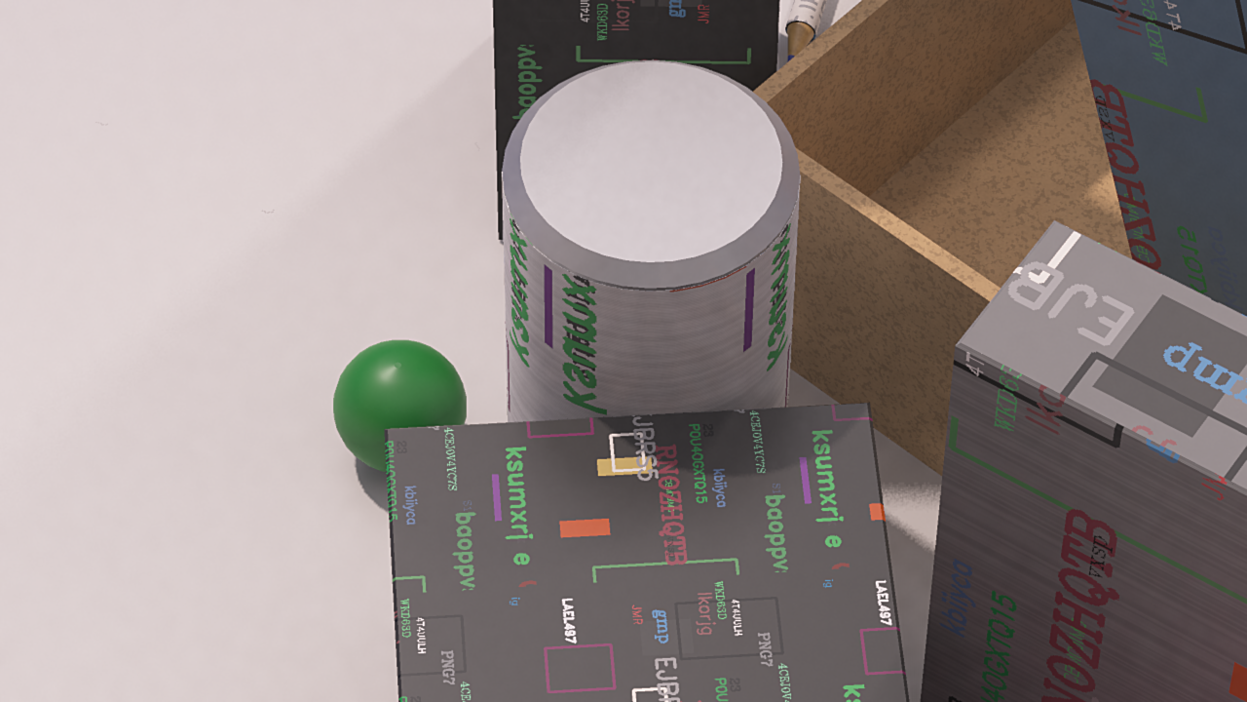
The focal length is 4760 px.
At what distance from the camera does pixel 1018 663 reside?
3.389ft

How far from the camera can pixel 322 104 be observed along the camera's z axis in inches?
48.08

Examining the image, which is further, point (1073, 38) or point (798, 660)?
point (1073, 38)

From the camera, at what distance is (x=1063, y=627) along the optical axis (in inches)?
39.89

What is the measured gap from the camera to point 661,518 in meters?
1.050

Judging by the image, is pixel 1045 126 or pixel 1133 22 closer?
pixel 1133 22

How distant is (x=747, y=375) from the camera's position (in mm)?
1072

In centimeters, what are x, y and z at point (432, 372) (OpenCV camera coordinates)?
(-4.5, 0.5, 113.0)

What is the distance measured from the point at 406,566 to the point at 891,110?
0.688 feet

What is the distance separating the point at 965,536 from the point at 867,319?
12.8cm

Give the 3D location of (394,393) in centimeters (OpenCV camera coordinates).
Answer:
(-5.4, 1.0, 112.5)

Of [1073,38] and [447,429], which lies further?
[1073,38]

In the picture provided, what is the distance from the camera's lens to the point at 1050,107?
1.218 m

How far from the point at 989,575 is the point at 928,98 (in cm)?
21.0

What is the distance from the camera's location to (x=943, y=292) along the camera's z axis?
3.603ft

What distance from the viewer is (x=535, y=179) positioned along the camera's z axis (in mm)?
1047

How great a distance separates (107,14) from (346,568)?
0.190 m
